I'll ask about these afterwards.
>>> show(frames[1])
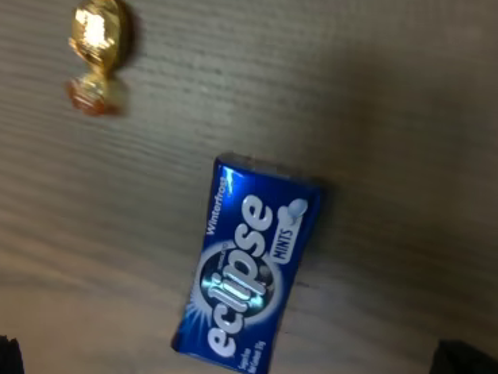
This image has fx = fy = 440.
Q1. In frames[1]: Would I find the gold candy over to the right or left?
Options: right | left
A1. left

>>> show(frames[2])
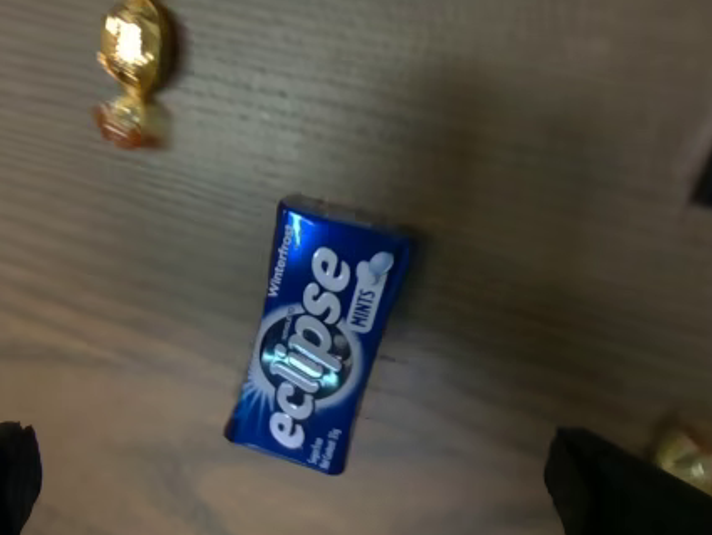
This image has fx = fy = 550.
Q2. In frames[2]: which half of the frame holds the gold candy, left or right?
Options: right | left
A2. left

